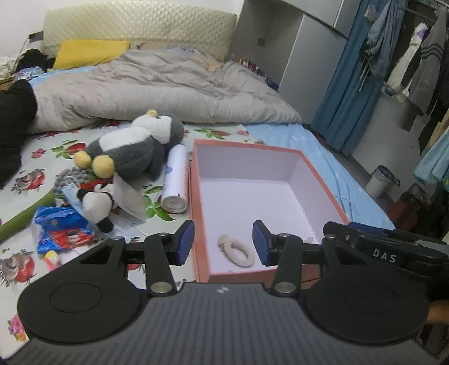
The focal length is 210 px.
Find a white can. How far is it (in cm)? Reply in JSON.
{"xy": [176, 180], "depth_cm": 47.0}
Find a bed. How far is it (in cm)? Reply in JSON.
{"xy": [306, 138], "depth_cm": 93.7}
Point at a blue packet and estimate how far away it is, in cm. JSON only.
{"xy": [63, 225], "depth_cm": 32.4}
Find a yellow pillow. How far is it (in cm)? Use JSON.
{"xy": [90, 52], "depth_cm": 119.2}
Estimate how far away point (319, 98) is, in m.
2.195
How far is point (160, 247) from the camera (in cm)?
8.7
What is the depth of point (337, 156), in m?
2.143
